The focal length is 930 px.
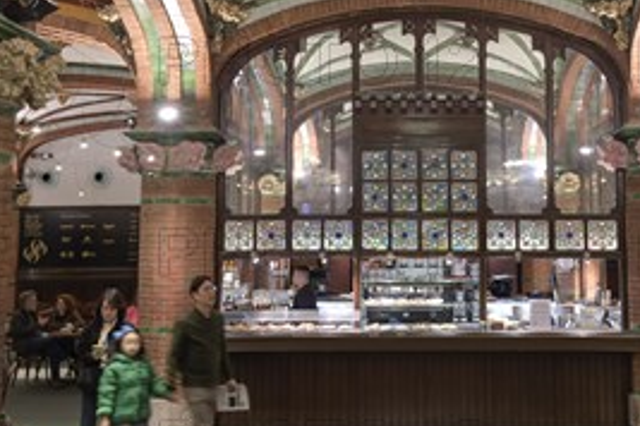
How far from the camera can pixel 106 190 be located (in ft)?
69.0

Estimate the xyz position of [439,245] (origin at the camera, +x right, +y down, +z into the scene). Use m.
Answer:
(1.23, 0.33, 9.50)

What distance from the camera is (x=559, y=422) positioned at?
9.01 metres

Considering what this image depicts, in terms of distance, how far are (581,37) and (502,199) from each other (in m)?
1.91

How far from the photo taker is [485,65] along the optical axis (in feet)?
31.6

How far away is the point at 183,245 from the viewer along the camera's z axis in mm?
9479

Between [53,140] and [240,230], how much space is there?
39.8 ft

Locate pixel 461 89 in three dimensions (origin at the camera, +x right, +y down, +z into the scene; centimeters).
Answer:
(153, -133, 988)

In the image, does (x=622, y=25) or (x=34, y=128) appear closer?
(x=622, y=25)

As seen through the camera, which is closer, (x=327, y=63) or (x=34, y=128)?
(x=327, y=63)

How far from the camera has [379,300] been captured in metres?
9.84

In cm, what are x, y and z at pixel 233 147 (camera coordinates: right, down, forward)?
(-88, -69, 964)

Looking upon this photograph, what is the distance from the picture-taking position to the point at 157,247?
9.47 metres

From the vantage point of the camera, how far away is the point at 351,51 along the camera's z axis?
10.1 meters

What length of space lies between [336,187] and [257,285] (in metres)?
2.14

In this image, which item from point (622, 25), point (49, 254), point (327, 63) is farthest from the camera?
point (49, 254)

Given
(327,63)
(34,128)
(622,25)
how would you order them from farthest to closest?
1. (34,128)
2. (327,63)
3. (622,25)

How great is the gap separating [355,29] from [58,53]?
4.95m

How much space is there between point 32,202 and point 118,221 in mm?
1926

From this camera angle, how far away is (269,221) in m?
9.73

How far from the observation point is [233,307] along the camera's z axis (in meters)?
10.3

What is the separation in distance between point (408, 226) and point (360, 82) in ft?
5.39

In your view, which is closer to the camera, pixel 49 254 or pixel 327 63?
pixel 327 63
